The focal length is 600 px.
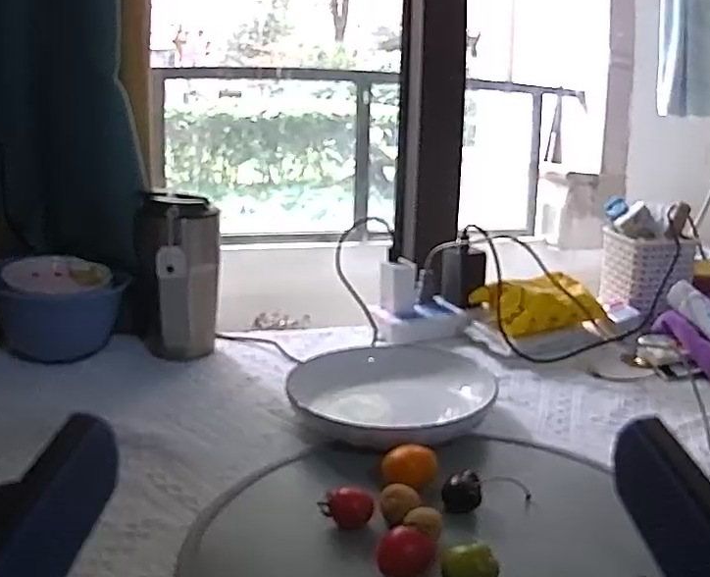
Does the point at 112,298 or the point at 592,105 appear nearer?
the point at 112,298

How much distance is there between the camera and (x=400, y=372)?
0.569m

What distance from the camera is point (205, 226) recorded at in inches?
22.69

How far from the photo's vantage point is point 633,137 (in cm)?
230.5

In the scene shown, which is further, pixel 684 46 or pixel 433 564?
pixel 684 46

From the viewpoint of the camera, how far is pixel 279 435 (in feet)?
1.544

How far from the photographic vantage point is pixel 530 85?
89.47 inches

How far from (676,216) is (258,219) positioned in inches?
66.46

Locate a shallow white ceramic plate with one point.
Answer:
[394, 425]

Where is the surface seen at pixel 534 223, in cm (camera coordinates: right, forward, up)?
(77.5, 249.9, 27.6)

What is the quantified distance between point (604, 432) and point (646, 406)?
7.0 centimetres

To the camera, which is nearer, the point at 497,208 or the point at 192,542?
the point at 192,542

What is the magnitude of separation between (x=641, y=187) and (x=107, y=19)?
2.389 m

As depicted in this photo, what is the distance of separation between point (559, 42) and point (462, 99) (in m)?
1.802

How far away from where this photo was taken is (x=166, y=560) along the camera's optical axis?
316 millimetres

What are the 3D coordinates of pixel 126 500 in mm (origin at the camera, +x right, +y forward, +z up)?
(-153, 366, -144)

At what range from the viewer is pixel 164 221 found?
0.554 meters

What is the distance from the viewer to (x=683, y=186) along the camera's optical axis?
2.338 metres
